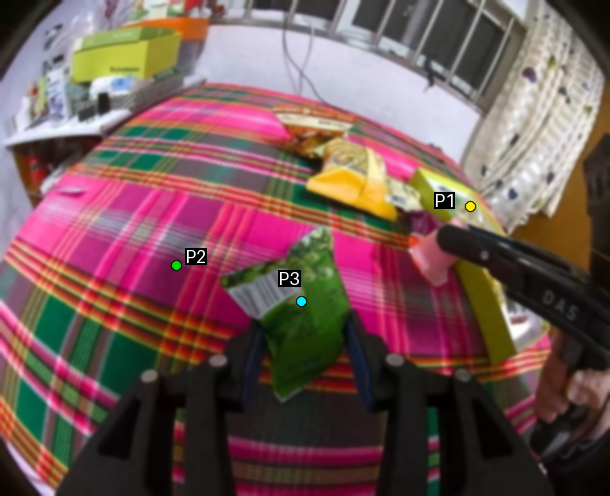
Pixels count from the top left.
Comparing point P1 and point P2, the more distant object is point P1.
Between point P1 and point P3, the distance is 264 mm.
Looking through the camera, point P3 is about 101 mm away.
